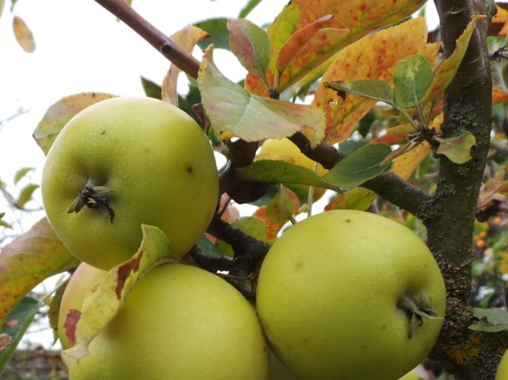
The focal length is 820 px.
Input: From where this photo was taken, how far away is the red-tinged leaf seen at (117,289)?
(A) 26.4 cm
(B) 12.2 cm
(C) 2.6 cm
(D) 5.7 cm
Output: (A)
Input: For the log: distance between the green apple seen at (172,369) and the red-tinged leaf seen at (117,289)?
(A) 6.8 cm
(B) 3.7 cm
Output: (B)
